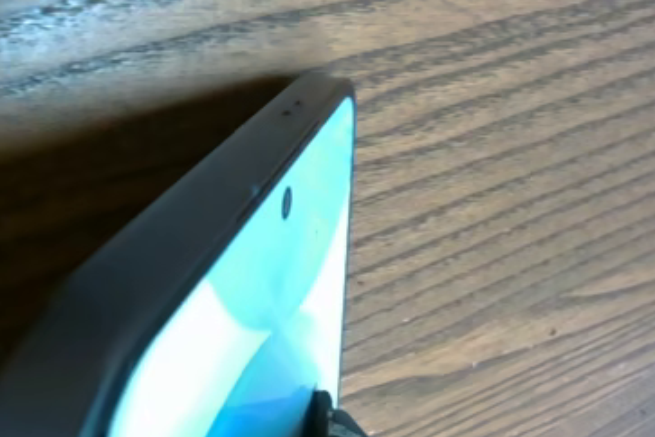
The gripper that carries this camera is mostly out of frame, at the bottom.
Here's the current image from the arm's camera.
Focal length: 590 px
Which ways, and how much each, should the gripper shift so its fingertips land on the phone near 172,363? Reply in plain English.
Move 0.5cm left, 3.8cm up and 2.8cm back.
